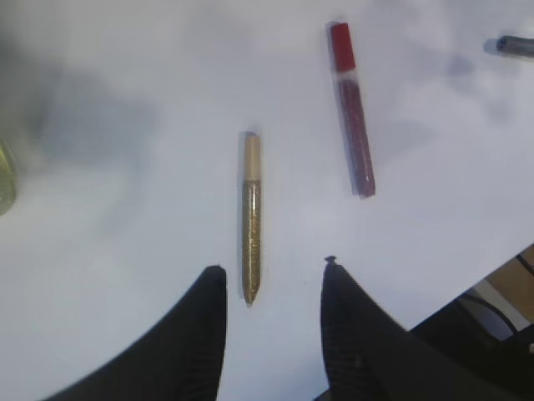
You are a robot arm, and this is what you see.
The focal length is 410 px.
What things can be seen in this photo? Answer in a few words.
Pens, a white surface, black gripper fingers

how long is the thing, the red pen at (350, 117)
Roughly 12.7 cm

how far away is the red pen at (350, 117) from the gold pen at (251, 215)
Roughly 10.3 cm

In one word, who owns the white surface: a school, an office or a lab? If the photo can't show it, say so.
Unknown

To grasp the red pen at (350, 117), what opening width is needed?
Roughly 1.5 cm

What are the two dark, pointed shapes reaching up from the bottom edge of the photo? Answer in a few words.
The gripper's fingers

